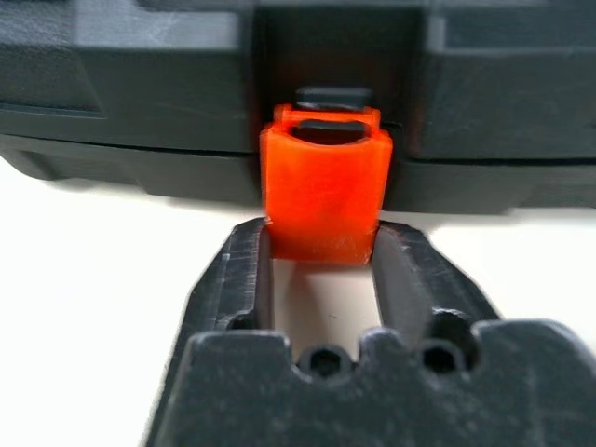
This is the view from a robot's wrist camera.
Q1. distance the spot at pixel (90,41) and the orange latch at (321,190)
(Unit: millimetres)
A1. Around 55 millimetres.

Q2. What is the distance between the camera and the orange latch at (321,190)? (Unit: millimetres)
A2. Approximately 84 millimetres.

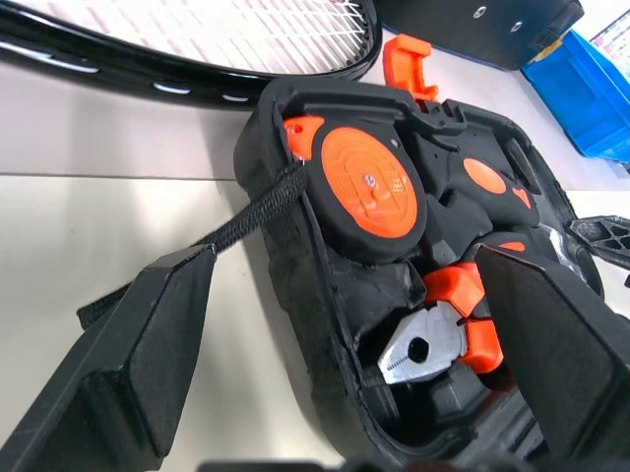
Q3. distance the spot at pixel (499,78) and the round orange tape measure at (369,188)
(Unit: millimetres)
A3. Around 425 millimetres.

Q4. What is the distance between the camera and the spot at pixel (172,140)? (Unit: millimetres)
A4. Approximately 145 millimetres.

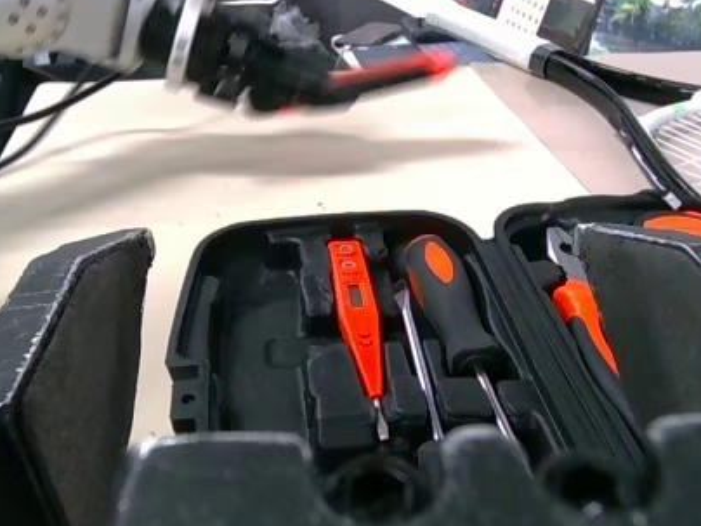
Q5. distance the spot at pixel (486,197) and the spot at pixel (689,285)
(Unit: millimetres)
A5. Around 352 millimetres.

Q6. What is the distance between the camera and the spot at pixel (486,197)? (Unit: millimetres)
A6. Approximately 423 millimetres.

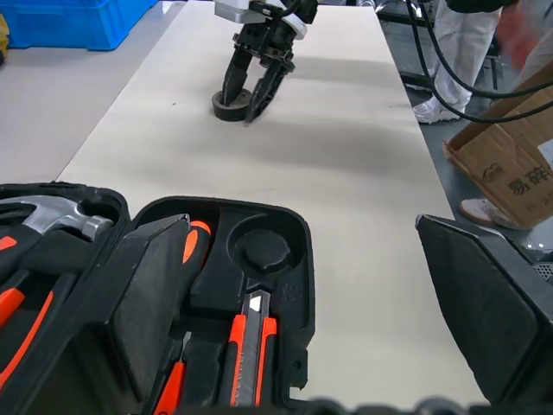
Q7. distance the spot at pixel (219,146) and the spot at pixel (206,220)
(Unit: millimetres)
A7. Around 120 millimetres.

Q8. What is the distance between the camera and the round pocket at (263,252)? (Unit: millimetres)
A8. Approximately 252 millimetres.

